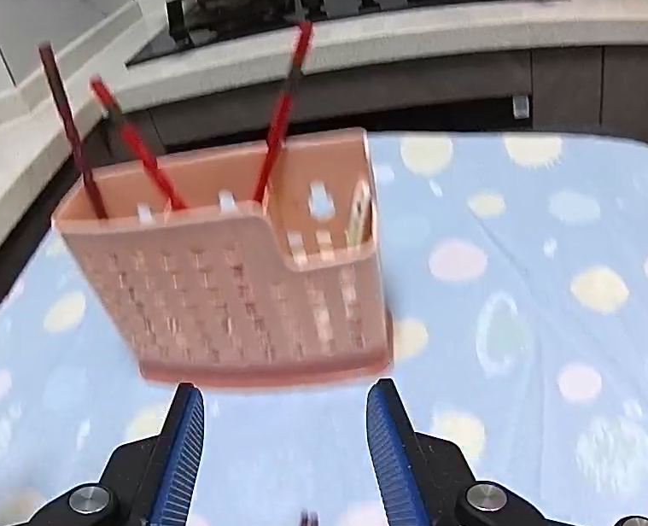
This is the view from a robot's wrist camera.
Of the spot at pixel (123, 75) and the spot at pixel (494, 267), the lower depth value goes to the spot at pixel (494, 267).
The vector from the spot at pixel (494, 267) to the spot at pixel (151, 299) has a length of 10 inches.
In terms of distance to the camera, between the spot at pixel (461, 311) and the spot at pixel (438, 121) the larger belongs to the spot at pixel (438, 121).
